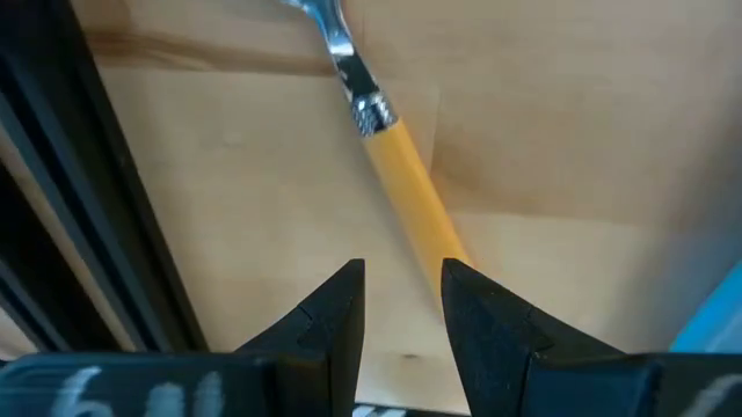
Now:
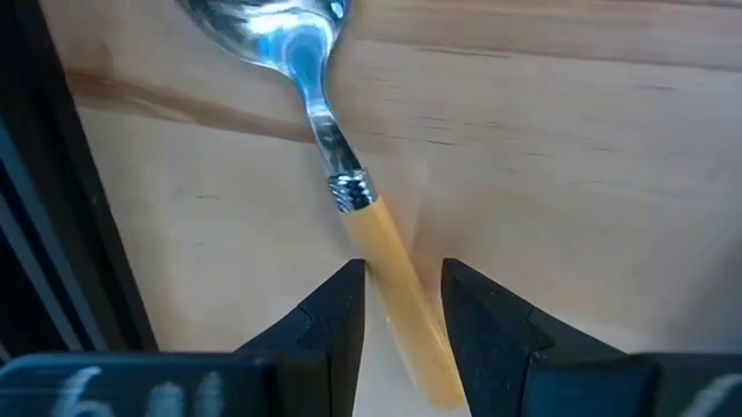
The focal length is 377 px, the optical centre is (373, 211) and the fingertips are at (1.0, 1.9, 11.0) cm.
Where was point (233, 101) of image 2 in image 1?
[252, 43]
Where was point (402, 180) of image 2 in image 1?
[419, 102]
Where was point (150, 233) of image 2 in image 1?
[176, 191]
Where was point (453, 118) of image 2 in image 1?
[464, 37]
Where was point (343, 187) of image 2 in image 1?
[363, 111]
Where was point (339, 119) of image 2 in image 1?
[357, 47]
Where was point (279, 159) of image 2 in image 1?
[299, 95]
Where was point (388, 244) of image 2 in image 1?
[408, 168]
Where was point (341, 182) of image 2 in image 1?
[361, 106]
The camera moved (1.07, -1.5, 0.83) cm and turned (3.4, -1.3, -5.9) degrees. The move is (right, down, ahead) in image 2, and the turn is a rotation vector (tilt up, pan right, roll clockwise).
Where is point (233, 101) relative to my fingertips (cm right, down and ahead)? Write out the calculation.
In image 1: (252, 43)
Lens distortion: small
With the camera's turn undone = (252, 43) rotated by (-3.4, 1.3, 5.9) degrees = (280, 59)
Disparity in x = 280 - 233 = 47 px
Pixels from centre = 280 - 373 = -93 px
Depth = (focal length * move right - pixels from centre * move ahead) / disparity = (377 * 1.07 - (-93) * 0.83) / 47 = (403.39 - (-77.19)) / 47 = 480.58 / 47 = 10.2 cm
Right of the camera = (x - centre x) * depth / focal length = (233 - 373) * 10.2 / 377 = -3.8 cm
Down from the camera = (y - centre y) * depth / focal length = (101 - 211) * 10.2 / 377 = -3.0 cm
From the fingertips = (right, down, depth) - fingertips = (-3.8, -3.0, 10.2) - (1.0, 1.9, 11.0) = (-4.8, -4.9, -0.8) cm
Between the fingers? no
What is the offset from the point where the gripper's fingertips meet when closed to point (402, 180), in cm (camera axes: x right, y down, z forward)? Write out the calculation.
In image 1: (419, 102)
Lens distortion: small
With the camera's turn undone = (419, 102) rotated by (-3.4, 1.3, 5.9) degrees = (437, 131)
Disparity in y = 131 - 180 = -49 px
Pixels from centre = 131 - 211 = -80 px
Depth = (focal length * move down - pixels from centre * move ahead) / disparity = (377 * (-1.5) - (-80) * 0.83) / (-49) = (-565.5 - (-66.4)) / (-49) = -499.1 / (-49) = 10.2 cm
Right of the camera = (x - centre x) * depth / focal length = (402 - 373) * 10.2 / 377 = 0.8 cm
Down from the camera = (y - centre y) * depth / focal length = (180 - 211) * 10.2 / 377 = -0.8 cm
From the fingertips = (right, down, depth) - fingertips = (0.8, -0.8, 10.2) - (1.0, 1.9, 11.0) = (-0.2, -2.7, -0.8) cm
Between the fingers? no
